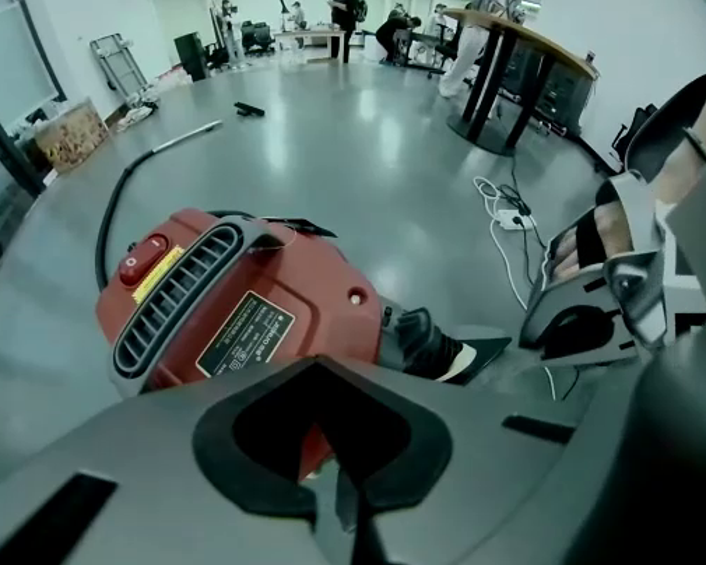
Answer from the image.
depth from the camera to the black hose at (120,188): 67.9cm.
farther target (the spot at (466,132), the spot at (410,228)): The spot at (466,132).
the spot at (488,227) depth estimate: 89.1cm.
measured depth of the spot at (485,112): 108.0cm.
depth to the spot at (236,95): 129.5cm.
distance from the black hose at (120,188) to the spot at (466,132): 230.6cm.
